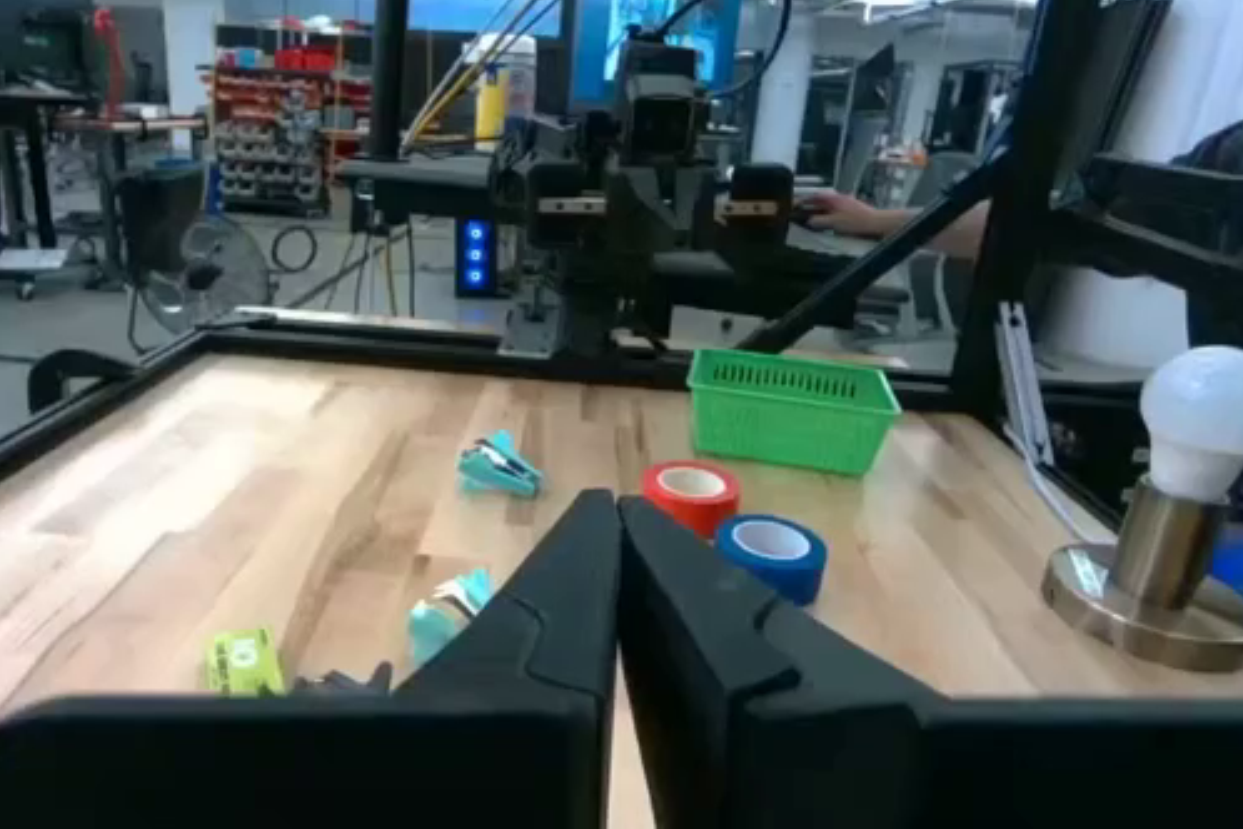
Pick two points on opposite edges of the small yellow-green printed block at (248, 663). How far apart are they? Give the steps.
Physical span ≈ 3.0 cm
Endpoints: (205, 668), (275, 661)
Span in the image = √((275 - 205)² + (668 - 661)²) = 70 px
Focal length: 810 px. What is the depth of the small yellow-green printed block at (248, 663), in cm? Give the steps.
Distance = focal length · physical span / span in the image = 810 · 3.0 / 70 = 34.7 cm
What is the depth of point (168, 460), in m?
0.570
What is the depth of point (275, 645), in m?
0.390
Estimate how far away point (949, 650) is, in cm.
44.4
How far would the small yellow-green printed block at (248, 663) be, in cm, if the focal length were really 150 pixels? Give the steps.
Distance = focal length · physical span / span in the image = 150 · 3.0 / 70 = 6.4 cm
